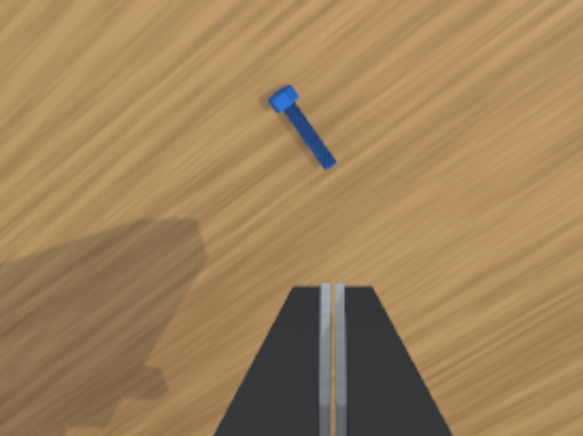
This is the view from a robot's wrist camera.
[request] How far is pixel [122, 413] from me, looking through this camera, in m?
[reply] That's 0.23 m.
[request] How far is pixel [575, 3] from the bolt located at [301, 124], in m?
[reply] I'd say 0.07 m.
[request] How far away from the viewer does pixel [286, 235] sit, in m?
[reply] The depth is 0.19 m.
[request] I want to know how far pixel [547, 420] is from pixel [145, 373]. (in m)
[reply] Roughly 0.13 m in a straight line.
[request] Kindly provide the distance between pixel [286, 235] and pixel [177, 254]. (in m)
[reply] Looks like 0.03 m.
[request] distance from camera to the bolt located at [301, 124], in m?
[reply] The camera is 0.18 m from the bolt located at [301, 124].
[request] What's the z-distance of pixel [547, 420] from the camera, in m?
[reply] About 0.22 m.
